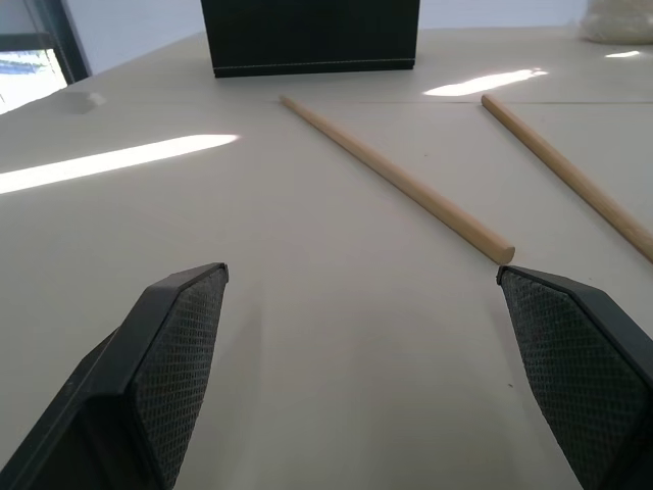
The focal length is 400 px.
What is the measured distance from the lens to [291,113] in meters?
0.296

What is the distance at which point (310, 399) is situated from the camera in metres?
0.105

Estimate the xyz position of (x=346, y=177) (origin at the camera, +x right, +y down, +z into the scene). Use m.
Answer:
(0.011, -0.036, 0.207)

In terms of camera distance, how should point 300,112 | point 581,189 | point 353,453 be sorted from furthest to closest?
1. point 300,112
2. point 581,189
3. point 353,453

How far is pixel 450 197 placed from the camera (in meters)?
0.187

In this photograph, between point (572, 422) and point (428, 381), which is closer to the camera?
point (572, 422)

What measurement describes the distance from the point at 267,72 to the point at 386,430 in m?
0.374

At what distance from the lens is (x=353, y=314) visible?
12.9cm

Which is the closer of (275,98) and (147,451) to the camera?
(147,451)

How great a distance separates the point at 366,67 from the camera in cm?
39.3

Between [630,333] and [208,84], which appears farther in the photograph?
[208,84]

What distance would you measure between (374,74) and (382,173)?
226 mm

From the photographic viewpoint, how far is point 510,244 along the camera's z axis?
0.469ft

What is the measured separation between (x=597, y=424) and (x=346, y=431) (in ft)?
0.176

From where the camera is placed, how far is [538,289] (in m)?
0.084

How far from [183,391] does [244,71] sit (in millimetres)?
381

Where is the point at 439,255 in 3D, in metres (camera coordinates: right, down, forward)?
(0.043, 0.003, 0.153)

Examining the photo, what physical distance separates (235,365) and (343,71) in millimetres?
350

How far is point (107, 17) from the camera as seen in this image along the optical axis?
0.814 meters

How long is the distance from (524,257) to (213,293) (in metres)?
0.116

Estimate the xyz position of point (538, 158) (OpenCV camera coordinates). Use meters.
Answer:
(0.114, -0.047, 0.214)

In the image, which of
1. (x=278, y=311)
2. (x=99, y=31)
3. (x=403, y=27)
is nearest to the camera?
(x=278, y=311)

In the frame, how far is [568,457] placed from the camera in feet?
0.237
